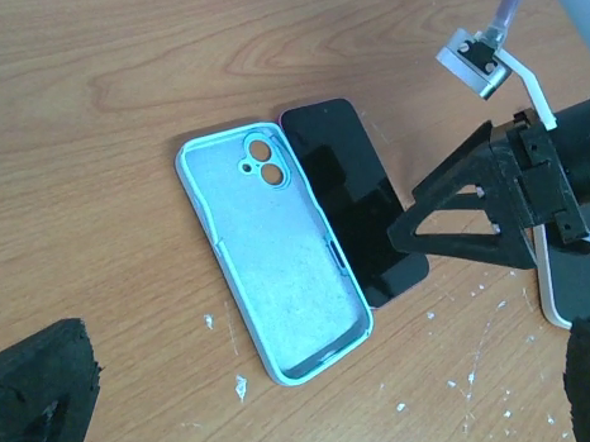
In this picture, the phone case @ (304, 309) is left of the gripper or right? left
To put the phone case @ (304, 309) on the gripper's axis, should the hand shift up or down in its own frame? down
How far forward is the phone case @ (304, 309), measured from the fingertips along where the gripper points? 6.3 inches
